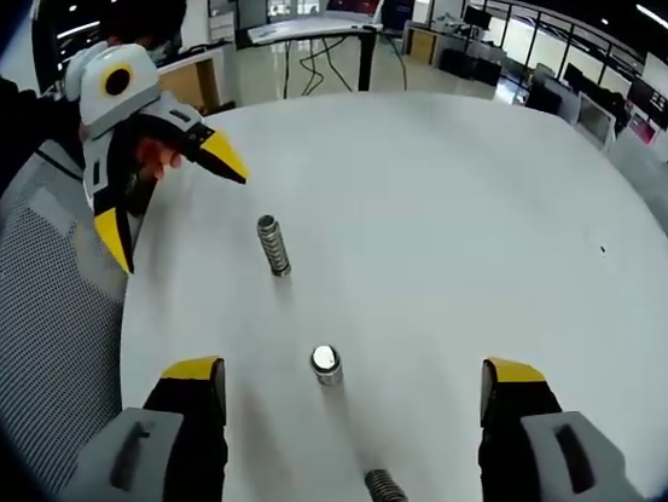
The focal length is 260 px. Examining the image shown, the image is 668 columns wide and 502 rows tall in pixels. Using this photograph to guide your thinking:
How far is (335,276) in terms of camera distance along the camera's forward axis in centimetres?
20.4

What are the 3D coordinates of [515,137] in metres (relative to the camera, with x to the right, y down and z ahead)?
(0.369, -0.235, 0.390)

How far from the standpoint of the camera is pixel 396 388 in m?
0.150

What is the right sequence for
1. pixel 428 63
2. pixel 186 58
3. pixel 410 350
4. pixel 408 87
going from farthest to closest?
pixel 428 63 > pixel 408 87 > pixel 186 58 > pixel 410 350

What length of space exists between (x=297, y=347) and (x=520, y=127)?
2.098 ft

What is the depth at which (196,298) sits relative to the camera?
19.1 cm

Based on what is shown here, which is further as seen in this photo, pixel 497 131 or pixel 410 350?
pixel 497 131

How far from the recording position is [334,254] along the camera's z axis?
0.712ft

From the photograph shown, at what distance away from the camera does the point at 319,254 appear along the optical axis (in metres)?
0.217

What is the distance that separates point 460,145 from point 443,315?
290 mm

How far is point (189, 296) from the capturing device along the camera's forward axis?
0.628ft

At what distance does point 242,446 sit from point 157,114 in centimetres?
26.0

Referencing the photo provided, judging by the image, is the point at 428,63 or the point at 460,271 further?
the point at 428,63

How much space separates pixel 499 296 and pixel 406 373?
10.9 centimetres

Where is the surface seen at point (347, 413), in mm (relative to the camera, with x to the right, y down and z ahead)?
(8, 104, 141)

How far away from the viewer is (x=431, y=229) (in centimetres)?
23.4

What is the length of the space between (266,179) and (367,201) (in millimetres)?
120

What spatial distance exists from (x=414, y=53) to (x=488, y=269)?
5.179 metres

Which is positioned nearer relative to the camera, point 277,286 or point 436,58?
point 277,286

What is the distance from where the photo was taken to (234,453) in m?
0.120

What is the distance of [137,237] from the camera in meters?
0.239

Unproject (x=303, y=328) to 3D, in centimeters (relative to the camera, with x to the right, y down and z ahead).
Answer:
(-2.2, 5.6, 17.8)

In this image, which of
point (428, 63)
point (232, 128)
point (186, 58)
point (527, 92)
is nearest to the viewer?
point (232, 128)
